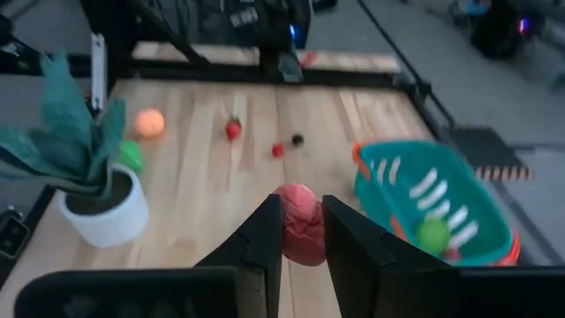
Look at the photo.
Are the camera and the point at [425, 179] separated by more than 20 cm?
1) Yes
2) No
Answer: 1
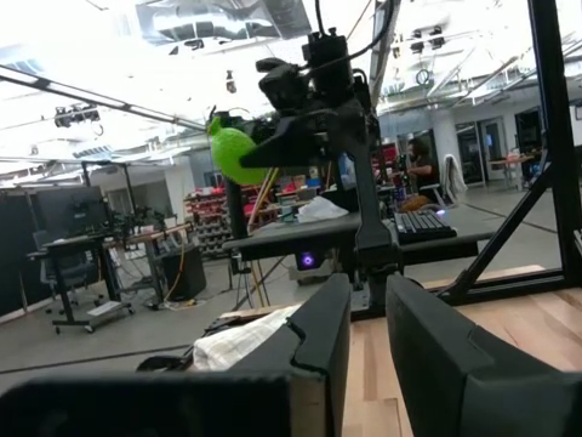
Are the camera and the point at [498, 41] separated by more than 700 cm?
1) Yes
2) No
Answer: 2
